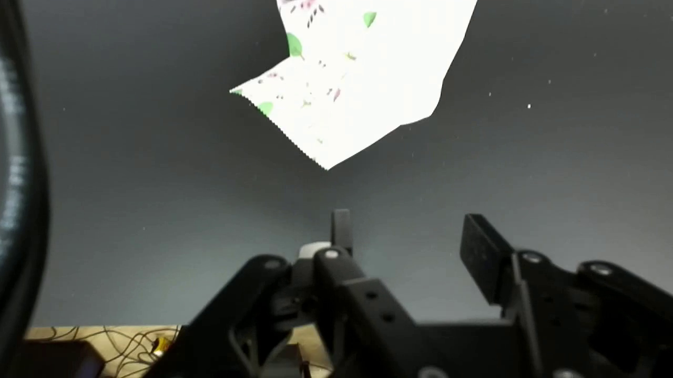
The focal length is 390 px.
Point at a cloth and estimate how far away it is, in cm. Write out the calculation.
Location: (354, 87)
Opposite edges: (242, 84), (441, 84)
Apparent size = 441 - 242 = 199 px
Physical size ≈ 16.2 cm
Distance from the camera = focal length · physical size / apparent size = 390 · 16.2 / 199 = 31.7 cm
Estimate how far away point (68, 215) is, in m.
0.415
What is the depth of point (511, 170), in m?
0.366
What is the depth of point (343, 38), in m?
0.288
